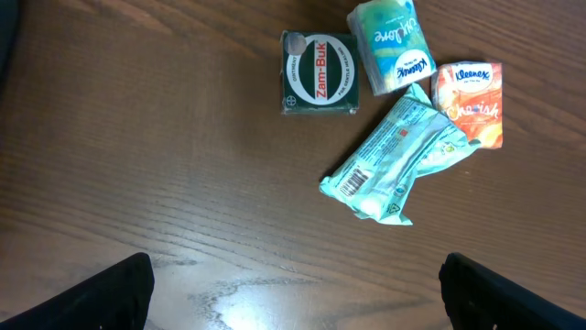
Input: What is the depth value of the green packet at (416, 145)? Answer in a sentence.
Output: From the lens, the green packet at (416, 145) is about 24 cm away.
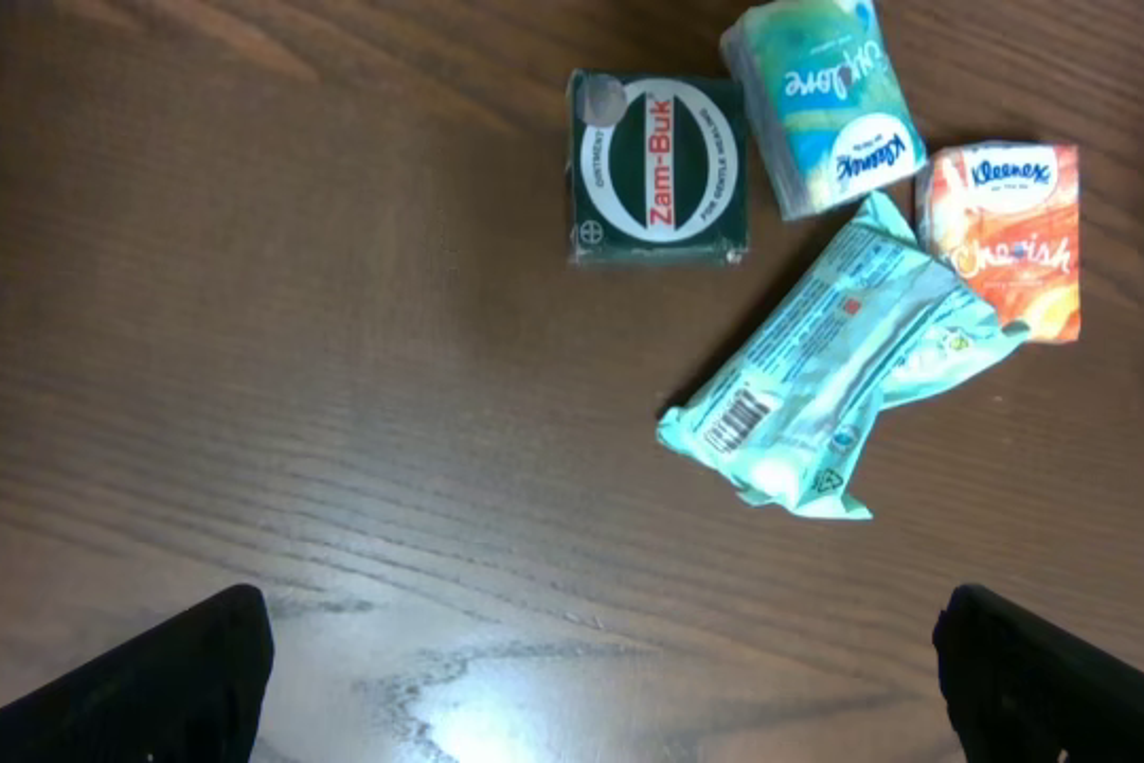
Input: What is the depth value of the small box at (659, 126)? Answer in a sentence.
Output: From the lens, the small box at (659, 126) is about 24 cm away.
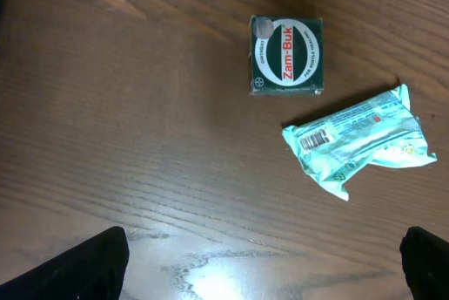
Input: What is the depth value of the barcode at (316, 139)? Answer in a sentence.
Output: From the lens, the barcode at (316, 139) is about 24 cm away.
